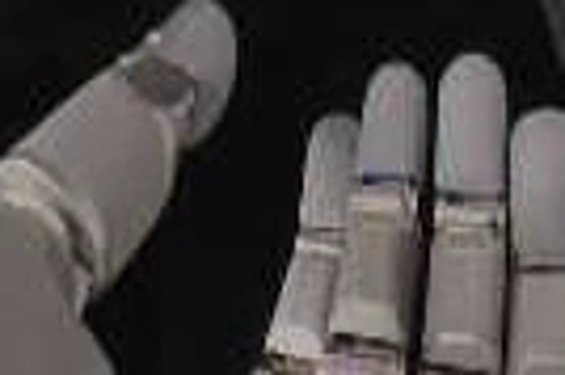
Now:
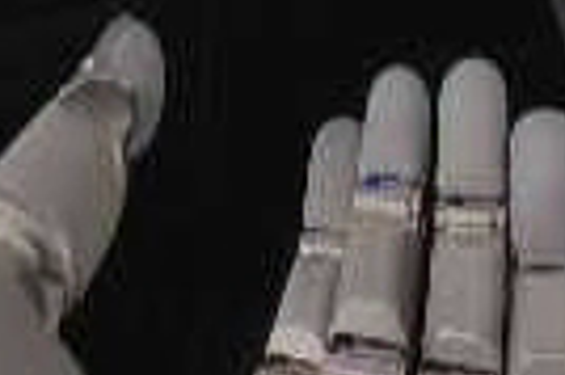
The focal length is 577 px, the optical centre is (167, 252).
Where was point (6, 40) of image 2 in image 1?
out of view
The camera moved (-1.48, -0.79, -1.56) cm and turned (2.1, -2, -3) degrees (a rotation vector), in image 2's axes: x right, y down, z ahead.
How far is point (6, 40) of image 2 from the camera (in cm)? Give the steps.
In image 1: out of view, so can't triangulate
Depth by eye ≈ 98.1 cm
